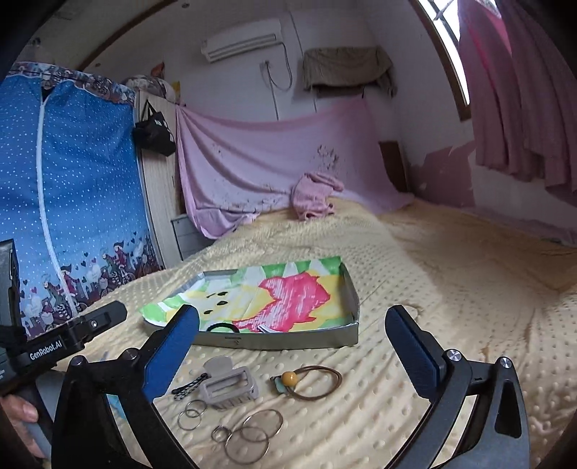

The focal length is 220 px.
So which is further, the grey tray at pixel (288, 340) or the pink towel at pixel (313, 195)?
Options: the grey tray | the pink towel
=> the pink towel
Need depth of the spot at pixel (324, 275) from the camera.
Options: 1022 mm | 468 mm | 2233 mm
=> 468 mm
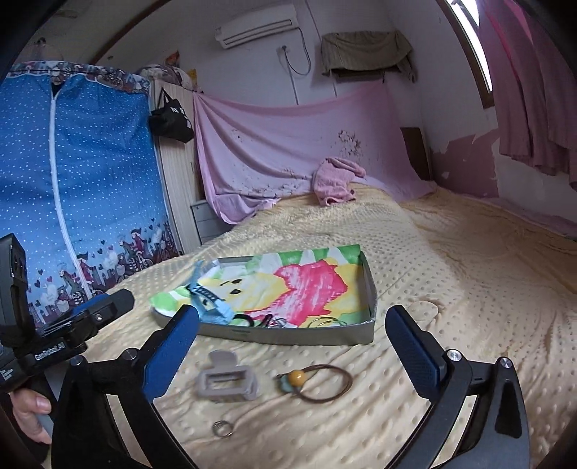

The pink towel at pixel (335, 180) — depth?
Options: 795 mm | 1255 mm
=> 1255 mm
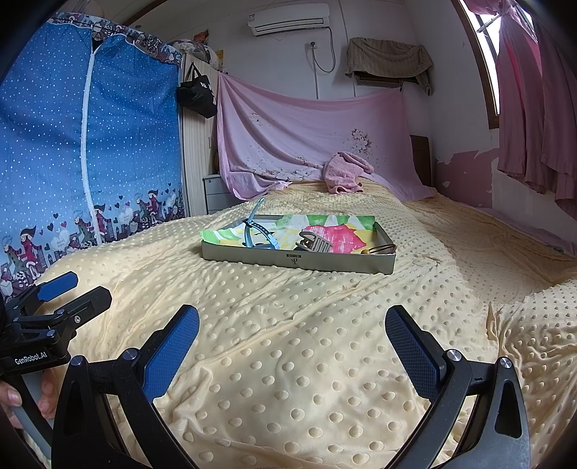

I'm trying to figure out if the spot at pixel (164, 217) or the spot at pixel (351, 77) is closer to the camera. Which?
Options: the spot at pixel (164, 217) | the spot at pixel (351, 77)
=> the spot at pixel (164, 217)
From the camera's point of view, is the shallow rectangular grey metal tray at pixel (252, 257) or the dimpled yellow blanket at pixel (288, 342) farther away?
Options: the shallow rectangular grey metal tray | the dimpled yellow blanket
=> the shallow rectangular grey metal tray
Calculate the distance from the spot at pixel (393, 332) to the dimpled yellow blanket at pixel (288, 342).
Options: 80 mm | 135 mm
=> 135 mm
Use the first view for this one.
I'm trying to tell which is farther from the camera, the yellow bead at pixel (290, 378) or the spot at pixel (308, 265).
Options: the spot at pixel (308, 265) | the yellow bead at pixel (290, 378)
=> the spot at pixel (308, 265)
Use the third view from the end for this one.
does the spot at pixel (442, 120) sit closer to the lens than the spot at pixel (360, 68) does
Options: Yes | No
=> Yes
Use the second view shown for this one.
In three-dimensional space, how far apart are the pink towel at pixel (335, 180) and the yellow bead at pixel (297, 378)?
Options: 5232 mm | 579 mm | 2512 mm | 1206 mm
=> 1206 mm
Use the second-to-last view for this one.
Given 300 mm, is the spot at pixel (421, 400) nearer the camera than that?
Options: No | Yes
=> Yes
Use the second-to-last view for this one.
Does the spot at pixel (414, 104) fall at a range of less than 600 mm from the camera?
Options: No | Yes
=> No
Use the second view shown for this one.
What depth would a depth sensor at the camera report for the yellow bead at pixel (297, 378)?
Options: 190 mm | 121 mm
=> 190 mm
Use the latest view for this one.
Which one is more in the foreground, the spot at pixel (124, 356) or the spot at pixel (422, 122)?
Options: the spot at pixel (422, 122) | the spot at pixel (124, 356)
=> the spot at pixel (124, 356)
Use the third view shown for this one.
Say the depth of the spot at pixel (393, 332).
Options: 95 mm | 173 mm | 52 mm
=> 95 mm
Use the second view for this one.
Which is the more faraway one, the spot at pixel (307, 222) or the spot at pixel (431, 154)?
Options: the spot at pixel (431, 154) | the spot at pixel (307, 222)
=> the spot at pixel (431, 154)
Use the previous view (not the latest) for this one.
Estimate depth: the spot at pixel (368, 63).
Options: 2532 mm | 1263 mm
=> 1263 mm
